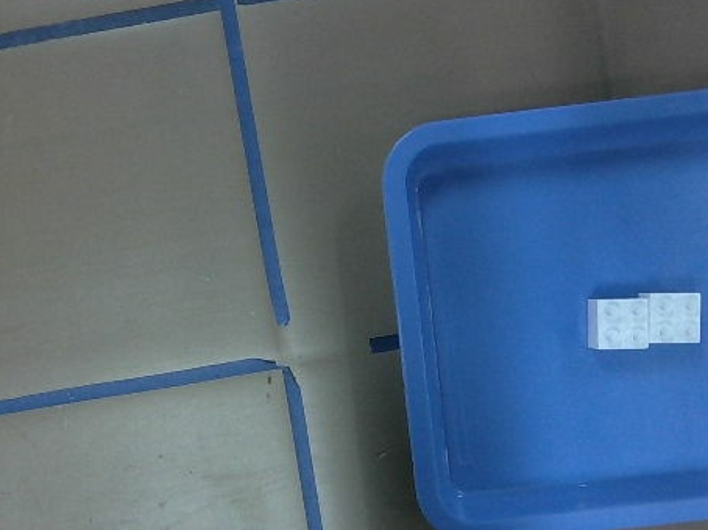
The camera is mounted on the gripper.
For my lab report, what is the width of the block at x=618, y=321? ~3.6 centimeters.
